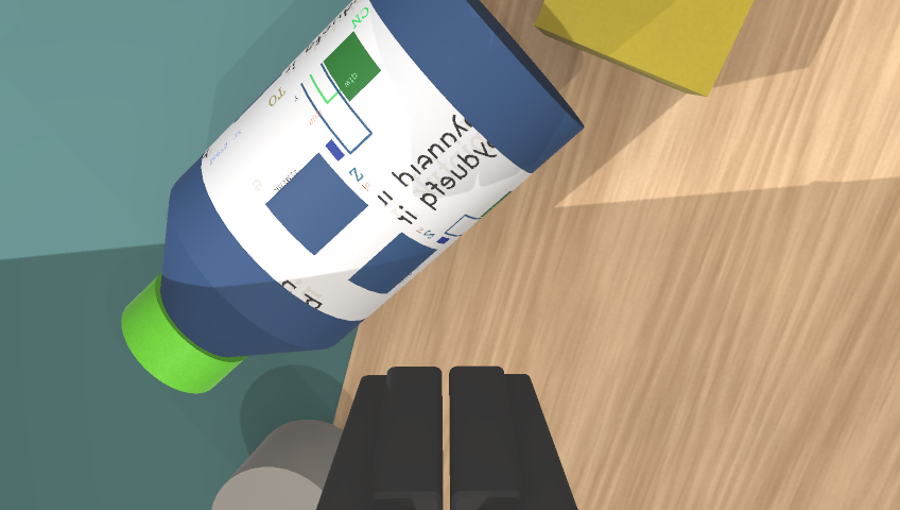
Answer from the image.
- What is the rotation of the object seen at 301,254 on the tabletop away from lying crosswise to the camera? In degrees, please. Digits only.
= 42
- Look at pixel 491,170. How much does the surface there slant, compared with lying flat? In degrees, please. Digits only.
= 50
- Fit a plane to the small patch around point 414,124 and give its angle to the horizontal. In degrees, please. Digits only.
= 10
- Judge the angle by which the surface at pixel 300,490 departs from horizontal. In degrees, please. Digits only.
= 0
